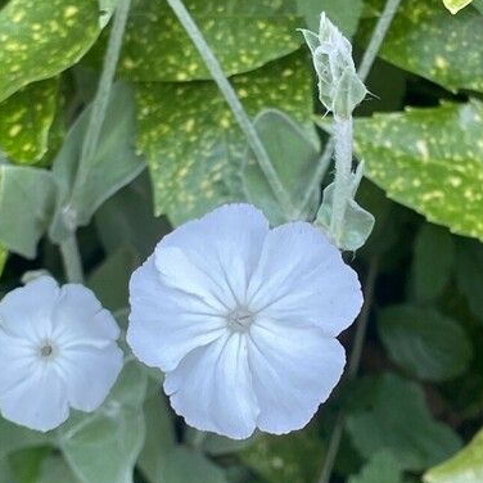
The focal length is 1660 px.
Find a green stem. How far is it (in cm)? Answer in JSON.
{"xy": [348, 377], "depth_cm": 48.2}
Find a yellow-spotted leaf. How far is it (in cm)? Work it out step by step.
Pixel: (210, 134)
Opposite edges: (152, 180), (305, 58)
Span in pixels = √((305 - 152)² + (180 - 58)²) = 196 px
Actual span ≈ 4.3 cm
Distance from the camera = focal length · actual span / span in pixels = 1660 · 4.3 / 196 = 36.4 cm
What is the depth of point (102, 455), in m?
0.371
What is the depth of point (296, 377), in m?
0.283
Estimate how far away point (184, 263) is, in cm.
28.5
